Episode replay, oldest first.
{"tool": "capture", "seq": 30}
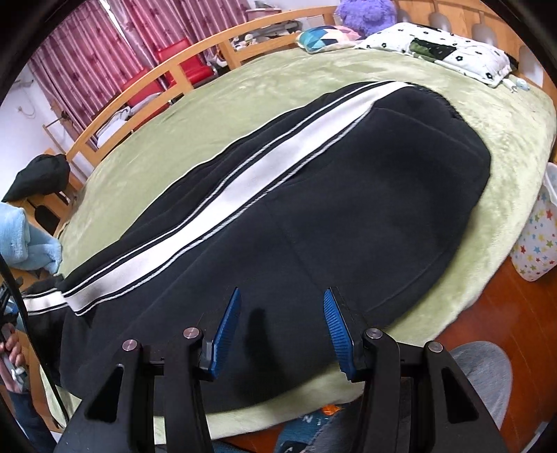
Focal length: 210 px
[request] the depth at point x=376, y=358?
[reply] roughly 2.4 inches
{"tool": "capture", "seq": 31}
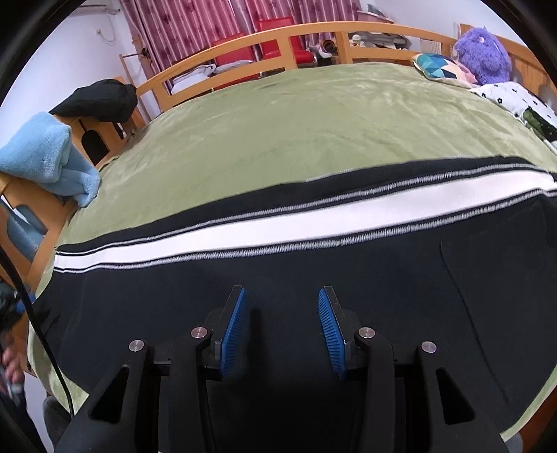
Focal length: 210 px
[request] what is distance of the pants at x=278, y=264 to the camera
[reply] roughly 6.9 inches
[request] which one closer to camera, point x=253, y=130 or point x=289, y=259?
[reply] point x=289, y=259
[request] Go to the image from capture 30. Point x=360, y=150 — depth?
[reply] roughly 7.9 inches
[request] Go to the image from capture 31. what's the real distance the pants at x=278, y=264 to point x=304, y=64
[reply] roughly 71.6 inches
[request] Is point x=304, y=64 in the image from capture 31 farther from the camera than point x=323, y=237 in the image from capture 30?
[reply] yes
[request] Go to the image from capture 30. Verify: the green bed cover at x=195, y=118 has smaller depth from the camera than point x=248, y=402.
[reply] no
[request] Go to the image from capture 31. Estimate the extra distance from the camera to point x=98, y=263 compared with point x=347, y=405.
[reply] roughly 5.7 inches
